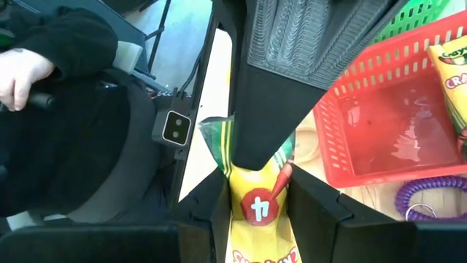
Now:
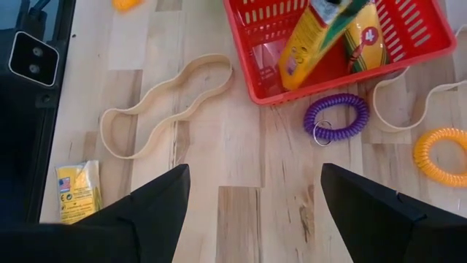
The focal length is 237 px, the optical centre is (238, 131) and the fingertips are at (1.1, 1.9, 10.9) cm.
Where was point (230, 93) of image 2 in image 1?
[317, 161]
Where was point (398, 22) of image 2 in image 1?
out of view
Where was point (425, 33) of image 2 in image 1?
out of view
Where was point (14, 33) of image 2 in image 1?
[167, 112]
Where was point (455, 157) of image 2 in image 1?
out of view
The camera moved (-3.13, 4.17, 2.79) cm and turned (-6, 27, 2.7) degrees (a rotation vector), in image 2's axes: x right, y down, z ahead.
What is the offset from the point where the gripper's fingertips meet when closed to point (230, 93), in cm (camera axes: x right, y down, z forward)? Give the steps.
Match in image 1: (317, 161)
Lens distortion: small
With the camera's turn undone = (317, 161) rotated by (6, -27, -2.7) degrees = (203, 134)
Parallax in y = 134 − 93 = 41 px
Pixels from centre = 134 − 131 = 3 px
Depth = (focal length × move down − pixels from centre × move ahead) ÷ parallax = (237 × 4.17 − 3 × 2.79) ÷ 41 = (988.29 − 8.37) ÷ 41 = 979.92 ÷ 41 = 23.9 cm
Right of the camera = (x − centre x) × depth ÷ focal length = (230 − 238) × 23.9 ÷ 237 = -0.8 cm
Down from the camera = (y − centre y) × depth ÷ focal length = (93 − 131) × 23.9 ÷ 237 = -3.8 cm
Offset = (right, down, depth) − fingertips = (-0.8, -3.8, 23.9) − (1.1, 1.9, 10.9) = (-1.9, -5.7, 13.0) cm
Is that point where the fingertips would close? no
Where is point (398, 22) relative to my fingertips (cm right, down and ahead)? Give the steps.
Match in image 1: out of view, so can't triangulate
Depth by eye ≈ 20.4 cm
Right of the camera ≈ 14.0 cm
Down from the camera ≈ -9.5 cm
Offset = (right, down, depth) − fingertips = (14.0, -9.5, 20.4) − (1.1, 1.9, 10.9) = (12.9, -11.4, 9.5) cm
Is that point where the fingertips would close? no
